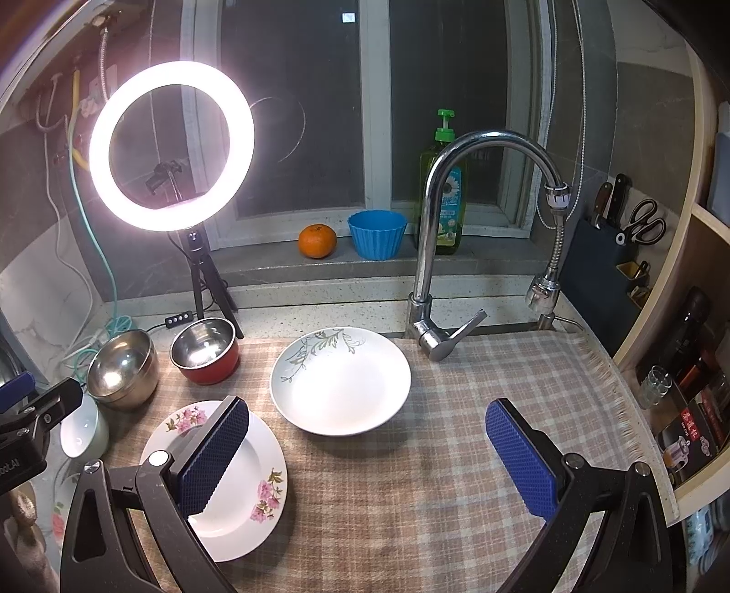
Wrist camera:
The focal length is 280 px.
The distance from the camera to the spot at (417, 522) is 22.9 cm.
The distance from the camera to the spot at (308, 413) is 33.4 cm.
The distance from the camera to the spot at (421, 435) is 31.0 cm.
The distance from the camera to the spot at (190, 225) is 34.8 cm.
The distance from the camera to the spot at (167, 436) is 26.8 cm.
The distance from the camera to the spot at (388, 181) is 53.7 cm.
